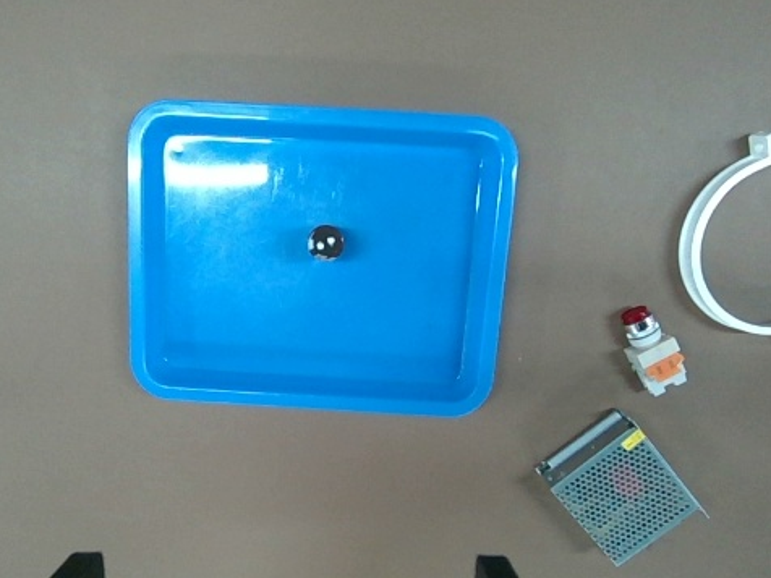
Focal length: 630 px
Determine the physical width of the blue tray at pixel 243,318.
Options: 33.1 centimeters | 47.1 centimeters | 23.3 centimeters | 67.0 centimeters
33.1 centimeters
